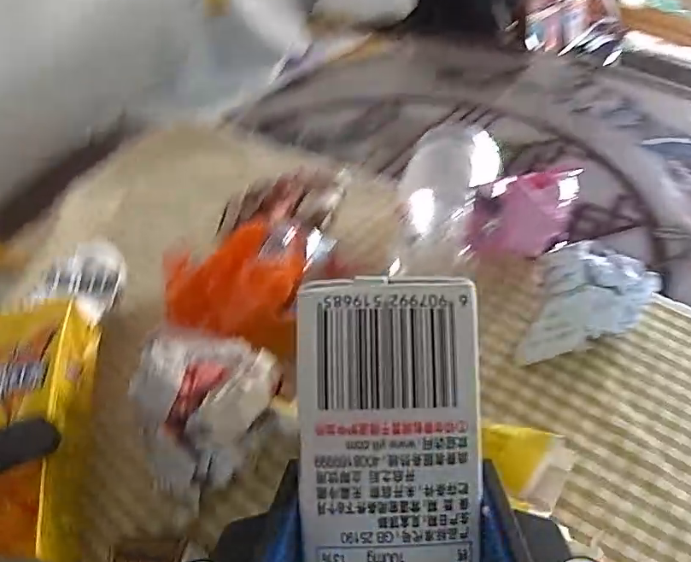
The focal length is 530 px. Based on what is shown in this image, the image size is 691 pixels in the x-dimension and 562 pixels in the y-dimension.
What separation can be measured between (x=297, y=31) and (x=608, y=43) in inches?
48.37

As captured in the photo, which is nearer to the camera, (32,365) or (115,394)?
(32,365)

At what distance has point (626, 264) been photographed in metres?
0.252

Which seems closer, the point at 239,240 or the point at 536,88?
the point at 239,240

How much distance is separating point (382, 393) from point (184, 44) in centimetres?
63.1

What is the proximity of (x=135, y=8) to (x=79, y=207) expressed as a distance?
12.33 inches

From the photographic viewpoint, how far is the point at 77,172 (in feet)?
1.685

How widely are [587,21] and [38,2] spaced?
153.3 cm

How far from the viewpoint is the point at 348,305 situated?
0.103m

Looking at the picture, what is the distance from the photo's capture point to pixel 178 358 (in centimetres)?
21.7

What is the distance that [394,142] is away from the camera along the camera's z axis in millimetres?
470

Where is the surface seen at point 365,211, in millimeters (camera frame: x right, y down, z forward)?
(14, -52, 389)

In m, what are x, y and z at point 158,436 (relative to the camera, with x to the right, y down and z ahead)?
(-0.084, 0.066, 0.216)

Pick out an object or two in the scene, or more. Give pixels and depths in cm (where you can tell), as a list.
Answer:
- white milk carton [391, 490]: 9.4 cm
- clear bottle [438, 191]

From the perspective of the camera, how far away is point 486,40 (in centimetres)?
68.8

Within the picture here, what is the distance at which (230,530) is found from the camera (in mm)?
87

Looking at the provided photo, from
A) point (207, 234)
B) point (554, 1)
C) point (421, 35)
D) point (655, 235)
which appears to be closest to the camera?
point (655, 235)

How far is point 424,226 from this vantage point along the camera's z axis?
0.983 ft
